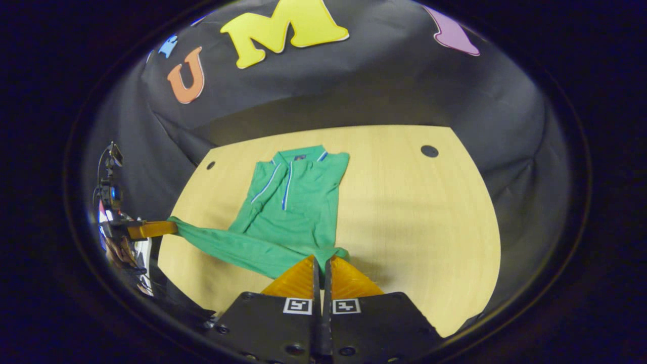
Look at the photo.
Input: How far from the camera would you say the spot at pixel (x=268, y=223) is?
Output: 33.5 cm
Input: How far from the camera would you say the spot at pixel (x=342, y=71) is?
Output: 30.2 cm
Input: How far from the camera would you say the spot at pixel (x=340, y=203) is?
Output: 34.2 cm
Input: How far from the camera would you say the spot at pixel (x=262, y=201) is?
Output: 37.4 cm
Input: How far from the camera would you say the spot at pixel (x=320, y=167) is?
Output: 41.7 cm
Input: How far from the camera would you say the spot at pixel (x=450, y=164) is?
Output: 33.5 cm
